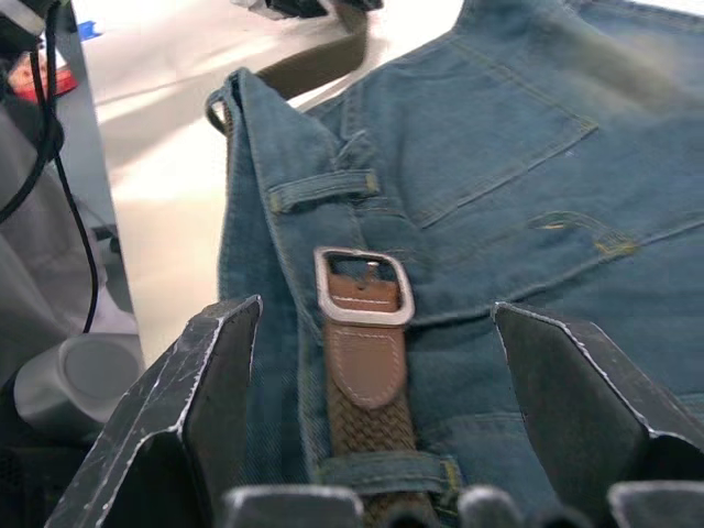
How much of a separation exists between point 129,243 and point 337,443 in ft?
0.606

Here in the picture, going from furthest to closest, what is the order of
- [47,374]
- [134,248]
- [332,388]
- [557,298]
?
[47,374], [134,248], [557,298], [332,388]

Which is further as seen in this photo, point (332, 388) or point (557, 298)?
point (557, 298)

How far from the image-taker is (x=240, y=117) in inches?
8.74

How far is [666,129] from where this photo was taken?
0.851ft

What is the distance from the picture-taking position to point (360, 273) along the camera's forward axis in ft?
0.615

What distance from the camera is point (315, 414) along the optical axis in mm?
147

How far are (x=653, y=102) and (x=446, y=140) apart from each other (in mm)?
140

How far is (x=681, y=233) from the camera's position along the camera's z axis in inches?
8.27

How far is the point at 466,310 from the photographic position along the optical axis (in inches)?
7.72

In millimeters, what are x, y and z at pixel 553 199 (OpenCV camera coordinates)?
(112, -34, 234)

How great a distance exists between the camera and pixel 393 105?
0.300 meters

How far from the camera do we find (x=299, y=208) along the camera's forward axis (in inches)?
7.95

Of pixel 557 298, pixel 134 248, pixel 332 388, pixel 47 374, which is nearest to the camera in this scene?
pixel 332 388

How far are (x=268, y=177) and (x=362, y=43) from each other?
0.185 metres

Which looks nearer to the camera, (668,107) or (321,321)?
(321,321)

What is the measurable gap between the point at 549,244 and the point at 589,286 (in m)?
0.028

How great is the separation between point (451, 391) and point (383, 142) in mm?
167

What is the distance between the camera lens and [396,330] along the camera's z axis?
0.167 meters

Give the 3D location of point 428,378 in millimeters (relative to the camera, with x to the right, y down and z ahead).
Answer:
(32, 48, 176)

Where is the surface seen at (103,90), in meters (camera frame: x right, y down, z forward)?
(-0.210, -0.146, 0.360)

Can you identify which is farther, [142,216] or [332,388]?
[142,216]

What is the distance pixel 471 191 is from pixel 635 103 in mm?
138
